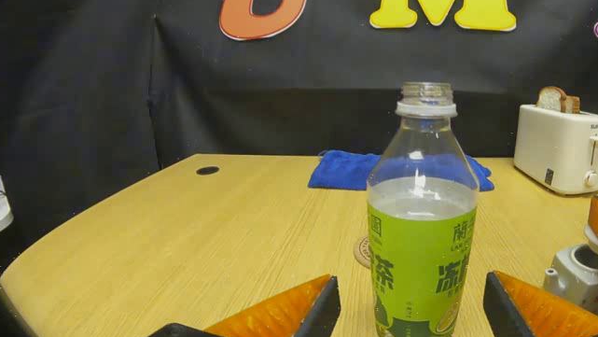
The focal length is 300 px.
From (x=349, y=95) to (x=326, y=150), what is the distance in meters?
0.15

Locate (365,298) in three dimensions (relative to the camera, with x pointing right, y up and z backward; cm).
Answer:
(4.9, -12.9, -23.1)

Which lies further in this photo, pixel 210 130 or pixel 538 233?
pixel 210 130

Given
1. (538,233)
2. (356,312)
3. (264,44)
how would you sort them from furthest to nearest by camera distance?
1. (264,44)
2. (538,233)
3. (356,312)

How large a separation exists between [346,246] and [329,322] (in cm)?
19.9

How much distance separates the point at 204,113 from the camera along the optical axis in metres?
0.77

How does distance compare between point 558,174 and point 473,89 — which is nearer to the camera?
point 558,174

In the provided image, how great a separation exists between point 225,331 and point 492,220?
35.3cm

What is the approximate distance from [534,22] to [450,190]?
651 mm

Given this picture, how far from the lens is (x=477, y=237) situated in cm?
28.7

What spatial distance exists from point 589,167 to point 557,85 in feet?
0.95

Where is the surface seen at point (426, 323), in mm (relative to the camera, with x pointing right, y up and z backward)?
(63, -102, -136)

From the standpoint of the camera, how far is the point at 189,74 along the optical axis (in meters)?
0.75

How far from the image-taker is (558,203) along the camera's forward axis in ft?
1.04

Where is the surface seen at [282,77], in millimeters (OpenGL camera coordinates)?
(-50, 234, -658)

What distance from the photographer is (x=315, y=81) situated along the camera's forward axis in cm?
63.3

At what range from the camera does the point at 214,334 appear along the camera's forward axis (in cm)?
8.8

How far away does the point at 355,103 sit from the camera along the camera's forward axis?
2.027 ft

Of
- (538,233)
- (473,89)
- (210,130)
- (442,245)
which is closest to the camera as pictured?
(442,245)

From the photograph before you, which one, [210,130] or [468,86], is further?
[210,130]

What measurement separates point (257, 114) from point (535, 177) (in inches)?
24.90

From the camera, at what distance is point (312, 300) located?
125mm

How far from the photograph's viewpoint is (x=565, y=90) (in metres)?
0.44
